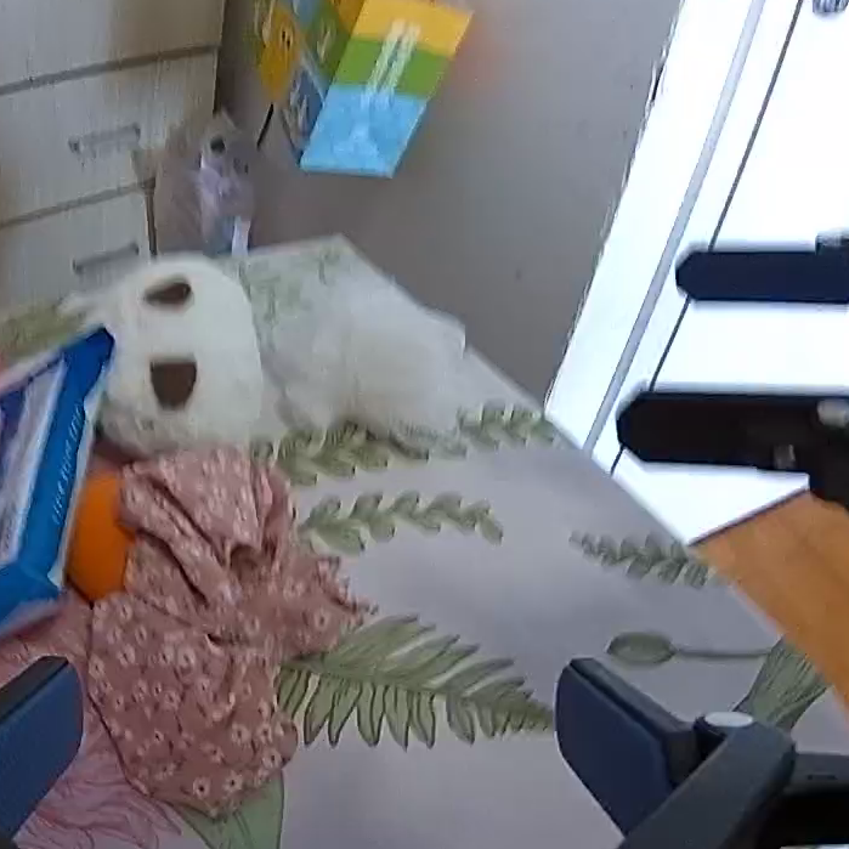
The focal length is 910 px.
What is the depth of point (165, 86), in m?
1.10
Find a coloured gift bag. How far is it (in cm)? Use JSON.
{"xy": [362, 64], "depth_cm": 73.4}
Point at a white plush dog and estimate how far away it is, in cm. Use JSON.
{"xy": [204, 356], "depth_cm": 32.9}
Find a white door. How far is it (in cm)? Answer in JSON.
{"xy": [848, 77], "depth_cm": 68.0}
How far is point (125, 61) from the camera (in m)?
1.04
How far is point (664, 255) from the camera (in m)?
0.75
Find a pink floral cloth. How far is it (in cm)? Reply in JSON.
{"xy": [210, 635], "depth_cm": 27.1}
